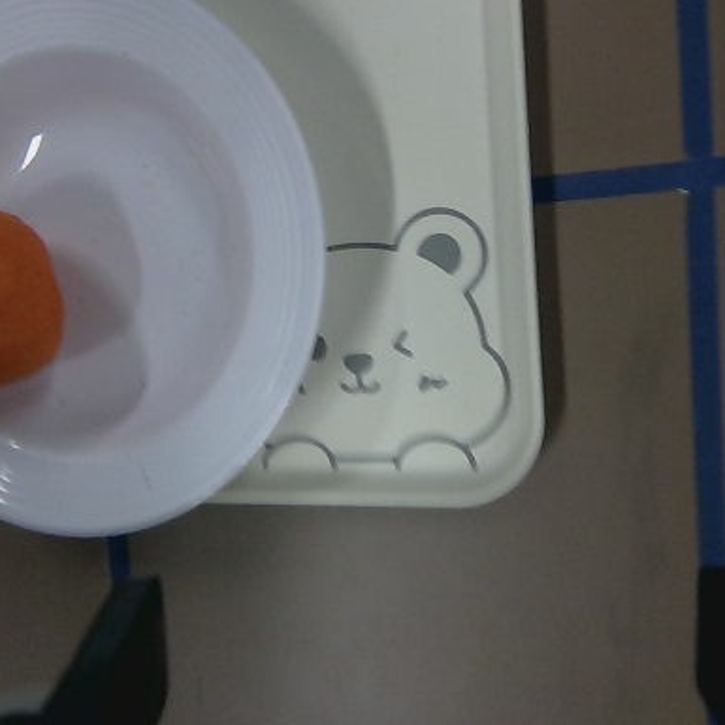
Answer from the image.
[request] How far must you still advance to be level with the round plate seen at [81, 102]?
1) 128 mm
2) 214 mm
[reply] 2
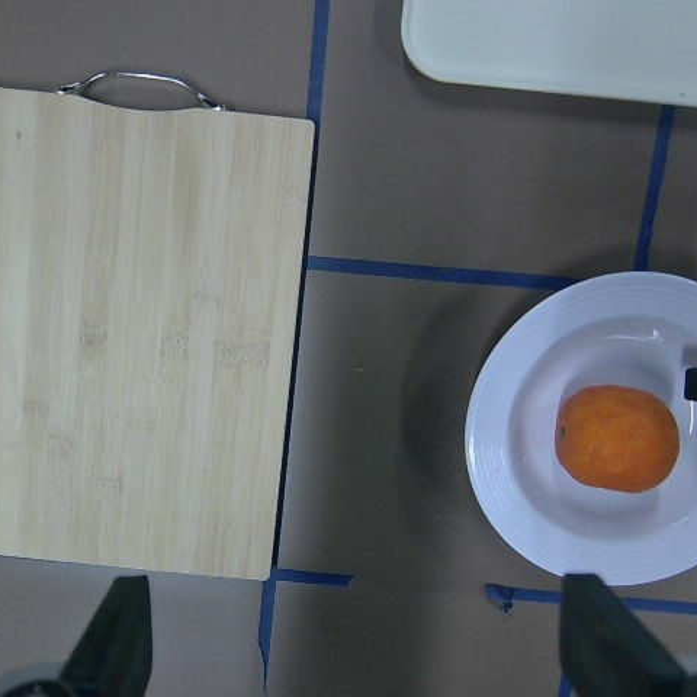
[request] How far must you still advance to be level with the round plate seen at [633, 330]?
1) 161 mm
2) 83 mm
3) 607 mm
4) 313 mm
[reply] 4
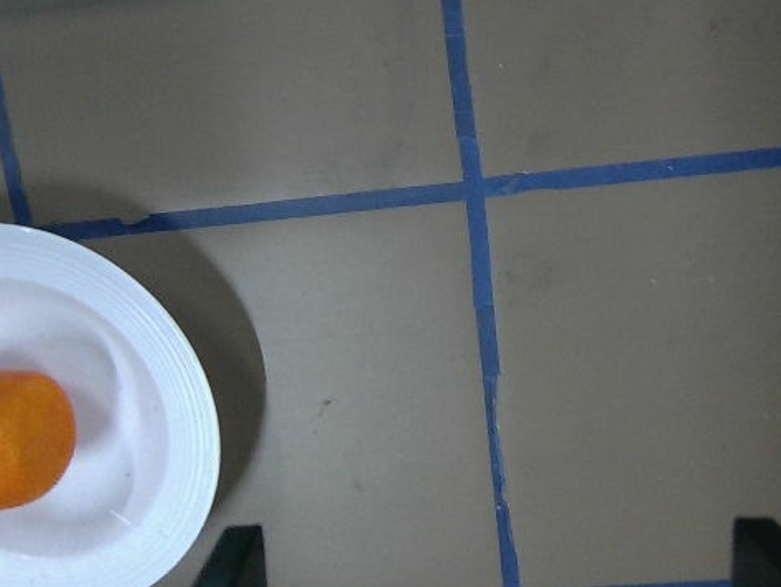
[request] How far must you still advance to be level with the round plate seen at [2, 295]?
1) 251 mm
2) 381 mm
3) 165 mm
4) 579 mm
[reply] 1
